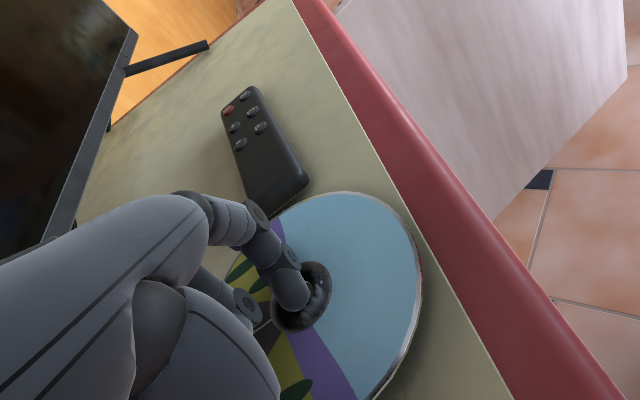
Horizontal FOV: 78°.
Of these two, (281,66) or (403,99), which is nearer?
(281,66)

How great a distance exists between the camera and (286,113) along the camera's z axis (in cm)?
33.0

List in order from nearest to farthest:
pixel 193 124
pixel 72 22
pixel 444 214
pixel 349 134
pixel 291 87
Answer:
pixel 444 214 → pixel 349 134 → pixel 291 87 → pixel 193 124 → pixel 72 22

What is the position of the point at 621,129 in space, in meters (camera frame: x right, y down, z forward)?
(0.766, -0.179, 1.010)

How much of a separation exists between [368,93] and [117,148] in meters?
0.40

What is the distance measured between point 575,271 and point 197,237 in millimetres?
994

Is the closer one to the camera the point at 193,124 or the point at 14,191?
the point at 14,191

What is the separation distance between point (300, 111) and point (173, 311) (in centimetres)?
25.6

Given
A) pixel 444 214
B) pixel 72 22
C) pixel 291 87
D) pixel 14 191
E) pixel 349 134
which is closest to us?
pixel 444 214

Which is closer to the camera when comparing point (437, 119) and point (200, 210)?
point (200, 210)

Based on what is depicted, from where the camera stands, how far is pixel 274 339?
18.1cm

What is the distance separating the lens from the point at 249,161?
0.934ft

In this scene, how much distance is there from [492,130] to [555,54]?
0.19m

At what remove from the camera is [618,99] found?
1060 millimetres

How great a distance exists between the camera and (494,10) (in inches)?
25.64

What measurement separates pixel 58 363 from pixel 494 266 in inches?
5.99

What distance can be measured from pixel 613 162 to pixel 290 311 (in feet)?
3.57

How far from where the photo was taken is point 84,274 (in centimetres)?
7.2

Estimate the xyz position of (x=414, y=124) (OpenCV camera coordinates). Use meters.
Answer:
(0.058, -0.047, 0.245)

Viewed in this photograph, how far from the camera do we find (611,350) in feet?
2.54

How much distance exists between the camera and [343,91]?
11.88 inches

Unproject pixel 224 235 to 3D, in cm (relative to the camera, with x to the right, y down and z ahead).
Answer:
(-3.6, 1.3, 14.9)

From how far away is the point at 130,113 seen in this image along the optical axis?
596 millimetres
